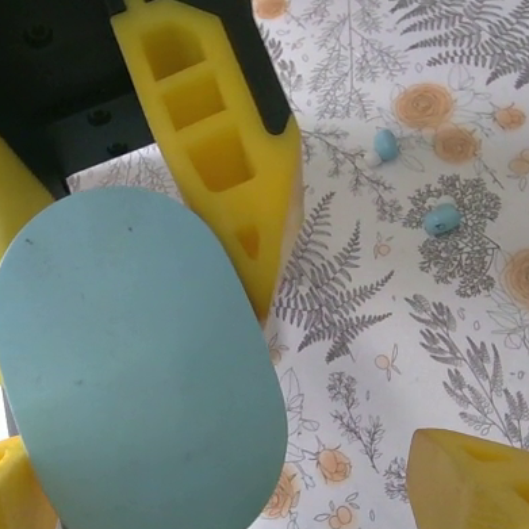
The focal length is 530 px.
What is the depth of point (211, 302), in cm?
8.2
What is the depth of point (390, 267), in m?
0.337
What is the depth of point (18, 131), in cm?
13.4
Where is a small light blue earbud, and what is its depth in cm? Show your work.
Position in the image: (444, 219)
Edges: (427, 230), (457, 209)
Size in the image = √((457 - 427)² + (230 - 209)²) = 37 px
Physical size ≈ 2.2 cm
Distance from the camera = focal length × physical size / size in the image = 530 × 2.2 / 37 = 31.5 cm
